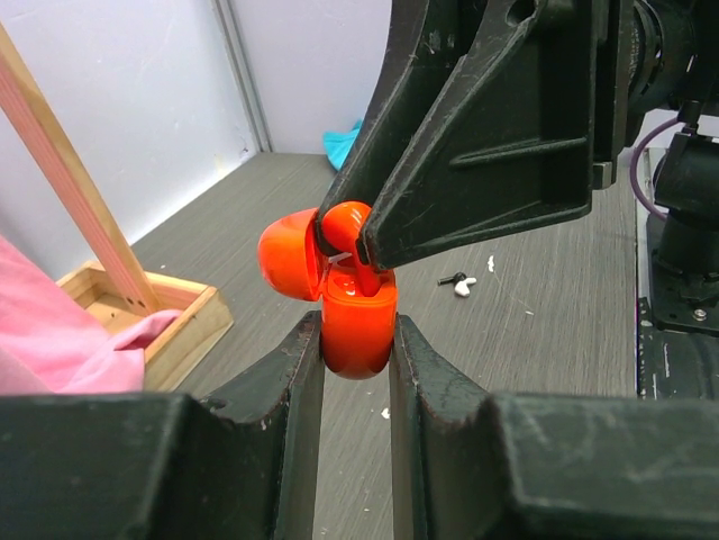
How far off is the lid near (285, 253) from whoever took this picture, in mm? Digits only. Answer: 115
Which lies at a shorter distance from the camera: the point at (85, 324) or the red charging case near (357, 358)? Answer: red charging case near (357, 358)
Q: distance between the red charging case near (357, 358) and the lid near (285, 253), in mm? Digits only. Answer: 34
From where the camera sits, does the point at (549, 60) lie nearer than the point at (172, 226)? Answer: yes
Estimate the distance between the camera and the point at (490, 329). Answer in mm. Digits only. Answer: 442
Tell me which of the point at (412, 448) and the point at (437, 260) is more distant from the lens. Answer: point at (437, 260)
